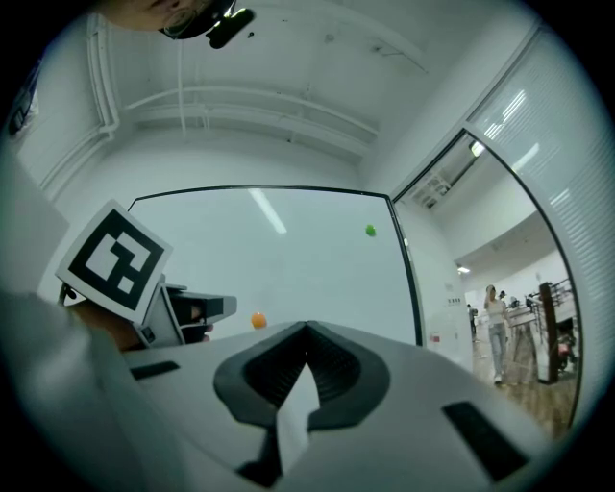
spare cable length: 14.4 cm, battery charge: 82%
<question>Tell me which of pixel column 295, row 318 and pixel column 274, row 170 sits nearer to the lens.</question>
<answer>pixel column 295, row 318</answer>
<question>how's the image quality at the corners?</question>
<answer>dark, fisheye vignetting</answer>
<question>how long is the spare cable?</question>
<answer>The spare cable is 14.4 cm long.</answer>
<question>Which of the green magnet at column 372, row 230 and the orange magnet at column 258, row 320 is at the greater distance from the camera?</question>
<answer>green magnet</answer>
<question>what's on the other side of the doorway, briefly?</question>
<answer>a person standing on a wooden floor</answer>
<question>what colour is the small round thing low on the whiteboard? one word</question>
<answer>orange</answer>
